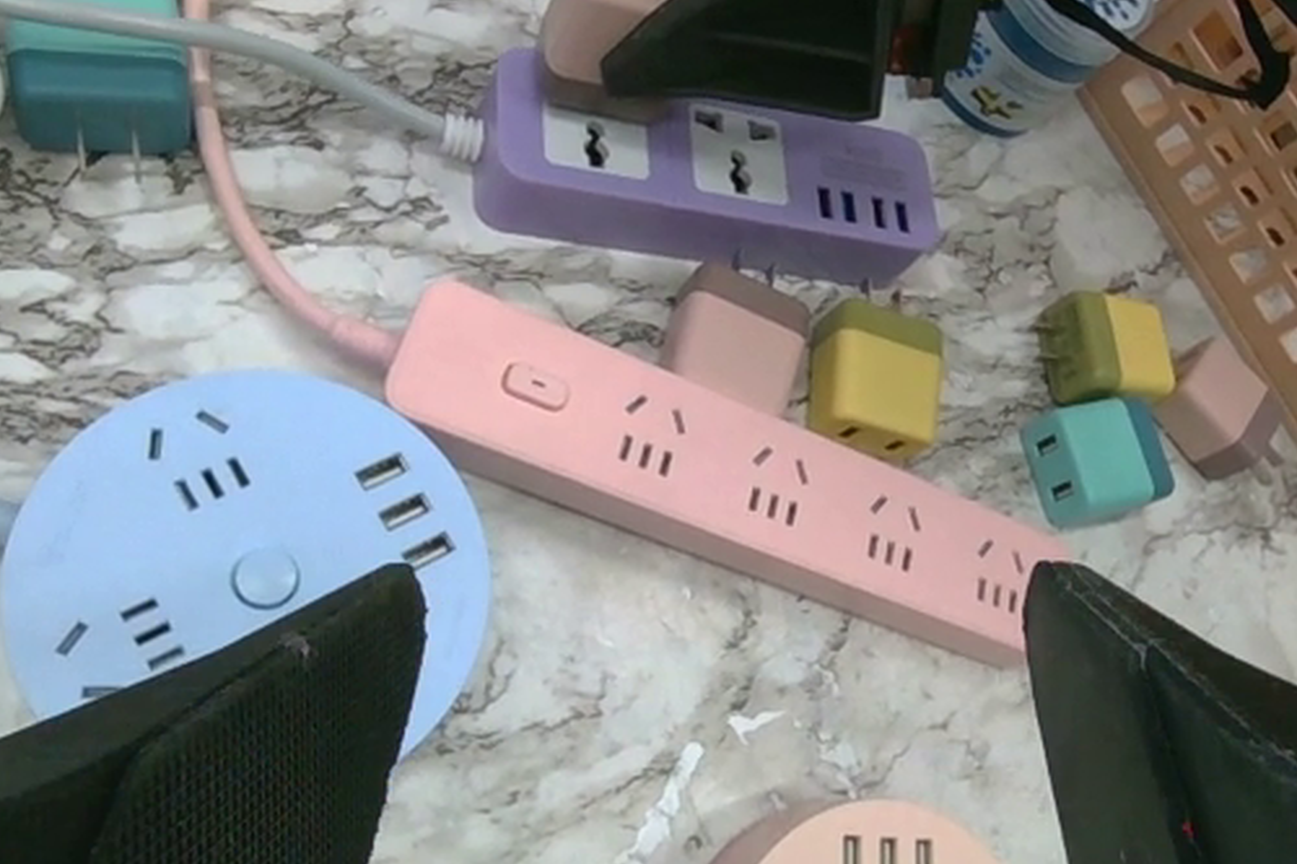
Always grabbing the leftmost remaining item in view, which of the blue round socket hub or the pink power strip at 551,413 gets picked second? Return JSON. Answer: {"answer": "the pink power strip"}
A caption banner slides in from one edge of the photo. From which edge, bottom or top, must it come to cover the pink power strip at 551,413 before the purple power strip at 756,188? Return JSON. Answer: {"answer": "bottom"}
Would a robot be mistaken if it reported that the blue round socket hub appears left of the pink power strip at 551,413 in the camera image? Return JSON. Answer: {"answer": "no"}
